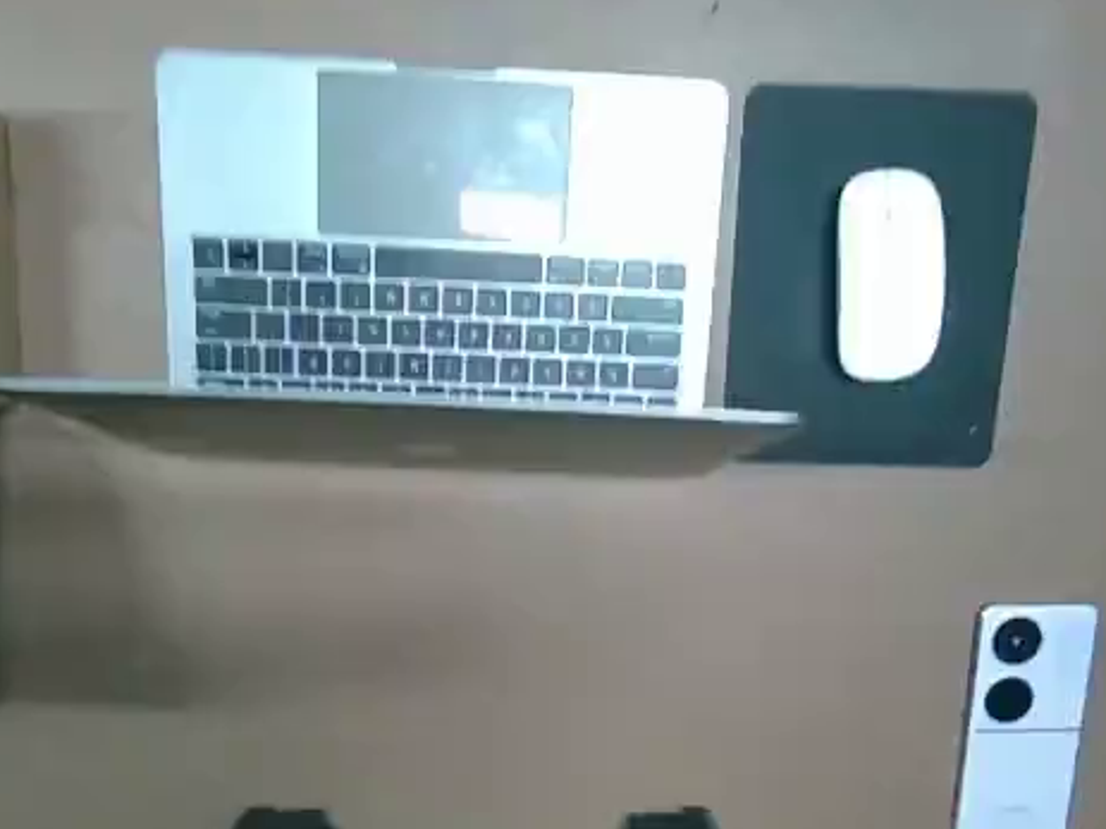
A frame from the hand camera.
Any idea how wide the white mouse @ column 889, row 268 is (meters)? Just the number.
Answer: 0.058
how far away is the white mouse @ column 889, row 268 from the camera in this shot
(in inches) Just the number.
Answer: 19.8
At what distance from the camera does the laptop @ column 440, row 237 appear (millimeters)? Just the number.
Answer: 510
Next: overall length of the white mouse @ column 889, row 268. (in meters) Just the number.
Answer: 0.115
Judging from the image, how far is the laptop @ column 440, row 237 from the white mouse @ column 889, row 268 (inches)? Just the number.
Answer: 9.7
